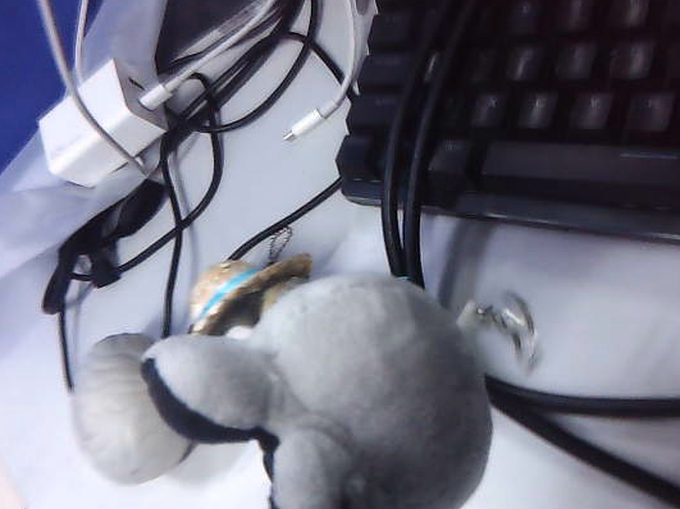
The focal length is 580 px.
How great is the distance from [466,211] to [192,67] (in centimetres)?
19.7

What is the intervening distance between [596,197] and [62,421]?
32.1 cm

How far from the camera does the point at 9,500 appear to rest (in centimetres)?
36.0

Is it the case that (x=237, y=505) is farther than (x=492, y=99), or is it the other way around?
(x=237, y=505)

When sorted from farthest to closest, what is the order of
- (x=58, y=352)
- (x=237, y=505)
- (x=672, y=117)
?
(x=58, y=352) → (x=237, y=505) → (x=672, y=117)

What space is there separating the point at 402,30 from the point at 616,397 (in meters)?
0.17

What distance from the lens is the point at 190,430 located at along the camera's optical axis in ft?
0.32

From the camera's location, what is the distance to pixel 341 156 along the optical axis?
0.856 ft

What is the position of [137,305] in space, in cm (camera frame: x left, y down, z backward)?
(11.8, 3.0, -34.8)

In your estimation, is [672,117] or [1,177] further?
[1,177]

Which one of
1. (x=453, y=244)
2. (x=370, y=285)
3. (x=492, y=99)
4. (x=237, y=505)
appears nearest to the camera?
(x=370, y=285)

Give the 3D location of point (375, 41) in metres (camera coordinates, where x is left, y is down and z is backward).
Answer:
(-0.016, -0.094, -0.261)

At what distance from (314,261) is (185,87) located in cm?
15.3

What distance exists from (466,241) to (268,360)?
15.9 centimetres

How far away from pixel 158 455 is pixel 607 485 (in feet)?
0.63

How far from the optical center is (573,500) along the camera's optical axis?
20.0 centimetres

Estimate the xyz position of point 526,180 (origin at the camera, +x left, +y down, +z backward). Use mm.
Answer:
(-68, -27, -209)

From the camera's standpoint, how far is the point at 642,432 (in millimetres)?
194

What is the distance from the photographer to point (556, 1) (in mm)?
213

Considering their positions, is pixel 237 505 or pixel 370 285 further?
pixel 237 505

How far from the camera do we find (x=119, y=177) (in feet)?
1.18

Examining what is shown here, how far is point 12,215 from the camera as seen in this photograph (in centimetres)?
34.2

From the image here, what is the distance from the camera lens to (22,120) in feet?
1.31
